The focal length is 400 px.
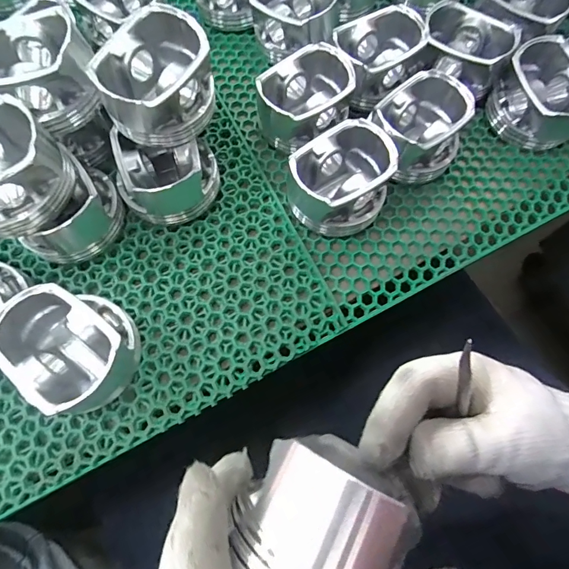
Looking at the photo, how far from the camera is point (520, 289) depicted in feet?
3.17

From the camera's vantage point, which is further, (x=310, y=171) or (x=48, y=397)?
(x=310, y=171)

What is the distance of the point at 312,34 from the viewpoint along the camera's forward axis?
34.0cm

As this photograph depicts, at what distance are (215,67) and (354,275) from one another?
0.24 m

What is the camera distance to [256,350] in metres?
0.29

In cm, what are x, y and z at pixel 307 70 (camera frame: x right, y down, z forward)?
(1.8, -17.5, 32.0)

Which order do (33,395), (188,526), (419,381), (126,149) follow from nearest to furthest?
1. (188,526)
2. (419,381)
3. (33,395)
4. (126,149)

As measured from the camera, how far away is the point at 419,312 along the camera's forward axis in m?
0.51

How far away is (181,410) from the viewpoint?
275 mm

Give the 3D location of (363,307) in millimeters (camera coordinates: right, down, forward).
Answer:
(58, 16, 298)

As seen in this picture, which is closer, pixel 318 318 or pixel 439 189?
pixel 318 318

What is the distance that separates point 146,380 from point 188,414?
0.04 metres

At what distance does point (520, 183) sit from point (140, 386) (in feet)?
1.09

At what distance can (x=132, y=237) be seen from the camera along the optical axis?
0.31 metres

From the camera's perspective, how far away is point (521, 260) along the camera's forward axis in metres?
0.93

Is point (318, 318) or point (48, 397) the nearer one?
point (48, 397)

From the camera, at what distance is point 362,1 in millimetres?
380

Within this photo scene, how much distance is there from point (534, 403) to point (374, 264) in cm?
13.9

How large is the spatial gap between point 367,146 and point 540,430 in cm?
21.6

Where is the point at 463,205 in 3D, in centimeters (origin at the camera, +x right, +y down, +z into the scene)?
(14.3, -6.4, 31.9)

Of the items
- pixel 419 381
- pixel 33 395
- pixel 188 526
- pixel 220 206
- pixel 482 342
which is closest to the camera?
pixel 188 526

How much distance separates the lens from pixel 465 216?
0.32 metres

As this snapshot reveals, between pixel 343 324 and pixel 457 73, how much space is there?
23.0cm
